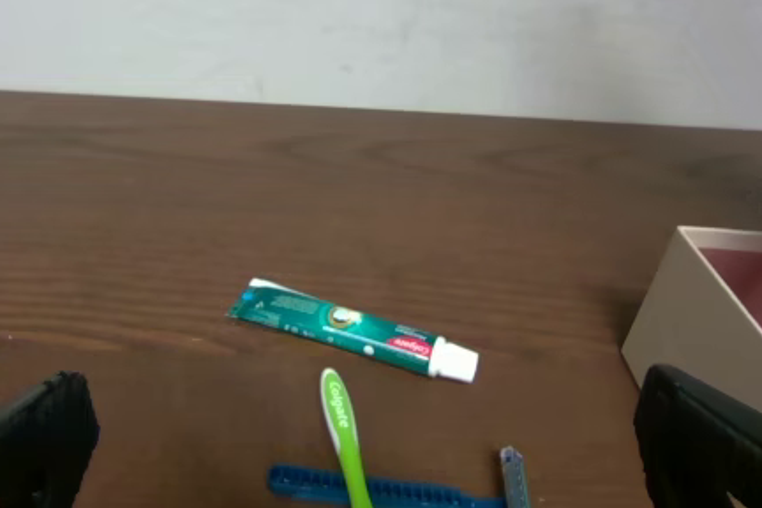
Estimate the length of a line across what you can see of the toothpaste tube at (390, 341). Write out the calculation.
Real size ≈ 14.0 cm
Edge pixels: (242, 297), (475, 367)
Apparent size = √((475 − 242)² + (367 − 297)²) = 243 px
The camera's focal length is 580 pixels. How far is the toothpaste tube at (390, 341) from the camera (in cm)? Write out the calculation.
Distance = focal length × real size ÷ apparent size = 580 × 14.0 ÷ 243 = 33.4 cm
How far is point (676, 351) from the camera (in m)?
0.281
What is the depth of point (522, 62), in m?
0.597
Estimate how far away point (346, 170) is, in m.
0.501
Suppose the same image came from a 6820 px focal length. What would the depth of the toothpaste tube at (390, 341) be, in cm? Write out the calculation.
Distance = focal length × real size ÷ apparent size = 6820 × 14.0 ÷ 243 = 392.9 cm
